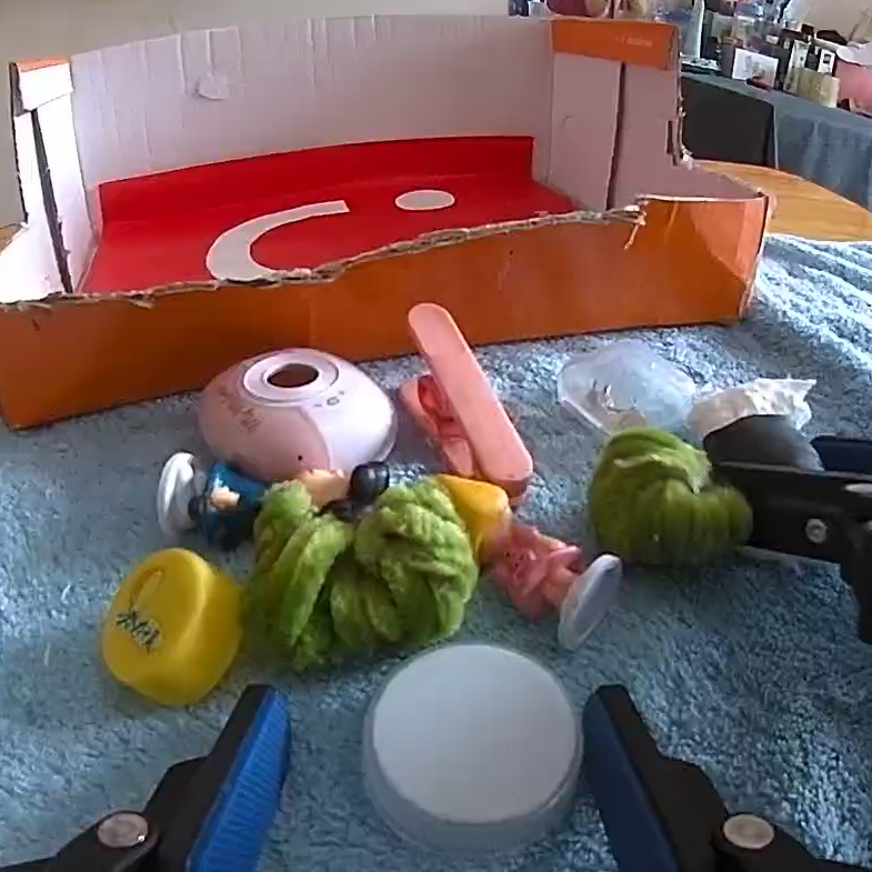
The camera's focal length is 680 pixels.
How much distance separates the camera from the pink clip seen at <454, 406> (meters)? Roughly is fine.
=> 0.17m
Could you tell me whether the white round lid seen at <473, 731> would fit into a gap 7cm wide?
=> yes
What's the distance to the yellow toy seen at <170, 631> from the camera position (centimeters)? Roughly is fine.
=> 12cm
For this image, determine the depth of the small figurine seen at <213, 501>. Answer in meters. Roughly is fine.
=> 0.14m
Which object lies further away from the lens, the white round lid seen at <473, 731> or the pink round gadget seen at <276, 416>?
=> the pink round gadget
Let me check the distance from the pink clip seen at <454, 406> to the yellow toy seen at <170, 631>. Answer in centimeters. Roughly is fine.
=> 9cm
